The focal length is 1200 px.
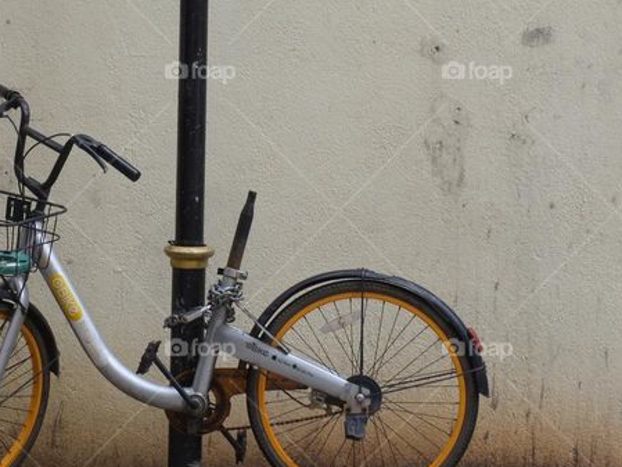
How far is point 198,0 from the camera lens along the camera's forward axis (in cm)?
372

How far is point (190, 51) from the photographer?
372cm

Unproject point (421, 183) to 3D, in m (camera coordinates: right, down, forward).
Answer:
(0.38, -0.17, 4.21)

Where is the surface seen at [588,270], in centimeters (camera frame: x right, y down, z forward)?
(94, 12, 426)

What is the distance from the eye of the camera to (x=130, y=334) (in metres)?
4.11

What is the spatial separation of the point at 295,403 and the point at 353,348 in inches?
12.4

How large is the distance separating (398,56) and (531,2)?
0.50 metres

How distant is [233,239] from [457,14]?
111 centimetres

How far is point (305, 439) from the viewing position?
408 cm

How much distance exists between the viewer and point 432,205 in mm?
4214

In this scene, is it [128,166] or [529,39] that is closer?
[128,166]

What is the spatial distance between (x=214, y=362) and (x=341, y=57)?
3.78 feet

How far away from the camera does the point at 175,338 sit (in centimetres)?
382

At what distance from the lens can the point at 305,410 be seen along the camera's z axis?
160 inches

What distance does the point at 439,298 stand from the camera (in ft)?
13.8

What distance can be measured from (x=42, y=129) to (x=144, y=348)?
83 centimetres

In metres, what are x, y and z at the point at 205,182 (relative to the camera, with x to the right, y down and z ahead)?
(-0.36, -0.17, 4.07)

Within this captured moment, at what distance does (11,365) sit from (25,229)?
0.43m

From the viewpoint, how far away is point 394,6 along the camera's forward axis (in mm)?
4183
